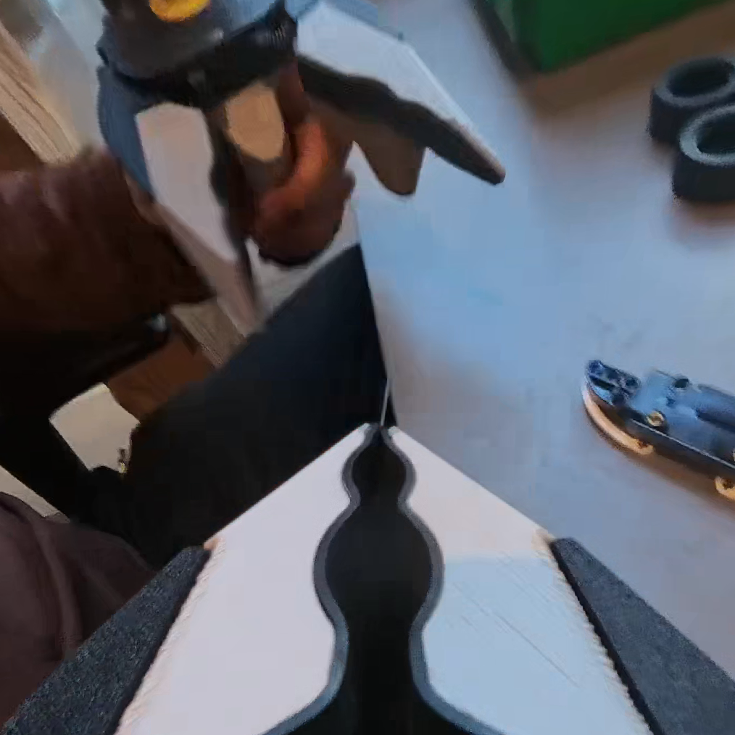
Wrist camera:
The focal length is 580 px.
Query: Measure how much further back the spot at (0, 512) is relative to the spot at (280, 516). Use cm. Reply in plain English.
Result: Depth-wise, the spot at (0, 512) exceeds the spot at (280, 516) by 22 cm.
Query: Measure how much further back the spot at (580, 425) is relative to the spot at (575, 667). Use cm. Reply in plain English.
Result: Depth-wise, the spot at (580, 425) exceeds the spot at (575, 667) by 17 cm.
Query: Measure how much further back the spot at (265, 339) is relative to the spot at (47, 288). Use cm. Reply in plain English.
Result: Depth-wise, the spot at (265, 339) exceeds the spot at (47, 288) by 9 cm.
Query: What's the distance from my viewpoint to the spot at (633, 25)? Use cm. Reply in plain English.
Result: The distance from the camera to the spot at (633, 25) comes out to 40 cm.
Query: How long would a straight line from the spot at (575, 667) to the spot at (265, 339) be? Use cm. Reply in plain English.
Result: The real-world distance between the spot at (575, 667) and the spot at (265, 339) is approximately 41 cm.
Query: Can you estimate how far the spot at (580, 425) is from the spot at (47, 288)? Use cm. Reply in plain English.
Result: The 3D distance between the spot at (47, 288) and the spot at (580, 425) comes to 32 cm.
